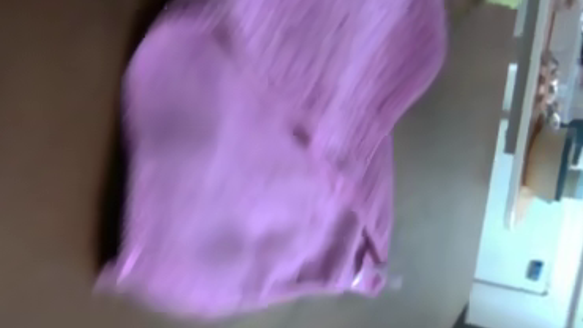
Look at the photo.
> Is pixel column 424, row 2 more than 40 centimetres from where the picture was taken? Answer yes or no.
No
> Is pixel column 24, row 169 more than 19 centimetres from where the picture was taken? Answer yes or no.
No
> Is pixel column 330, row 133 more than 50 centimetres from where the picture was taken? Answer yes or no.
No
